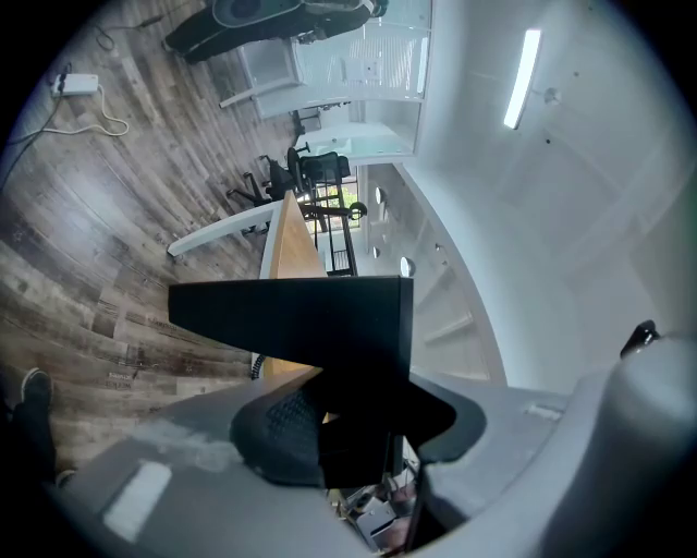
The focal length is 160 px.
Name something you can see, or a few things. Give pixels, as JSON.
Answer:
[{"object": "black desk telephone", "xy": [294, 311]}]

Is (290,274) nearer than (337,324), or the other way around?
(337,324)

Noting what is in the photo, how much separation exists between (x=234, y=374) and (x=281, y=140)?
3.827m

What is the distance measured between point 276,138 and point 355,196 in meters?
4.024

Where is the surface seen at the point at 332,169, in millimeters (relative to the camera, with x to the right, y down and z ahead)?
(-306, -1717, 2188)

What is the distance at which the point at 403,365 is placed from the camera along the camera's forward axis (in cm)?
7.1

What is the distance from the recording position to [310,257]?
772 mm

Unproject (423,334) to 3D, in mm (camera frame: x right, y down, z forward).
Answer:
(2823, 2061, 6186)

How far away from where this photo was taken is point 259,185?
5.533ft

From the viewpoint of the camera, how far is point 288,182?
1.172m

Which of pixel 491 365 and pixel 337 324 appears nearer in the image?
pixel 337 324

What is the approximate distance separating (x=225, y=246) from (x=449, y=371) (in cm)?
619.2

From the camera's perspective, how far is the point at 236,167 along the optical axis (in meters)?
1.213

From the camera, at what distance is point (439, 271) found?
4.442m

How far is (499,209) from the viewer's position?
195.3cm

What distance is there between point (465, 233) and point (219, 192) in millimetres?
2599

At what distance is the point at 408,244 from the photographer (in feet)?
19.305

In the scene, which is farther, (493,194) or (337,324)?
(493,194)
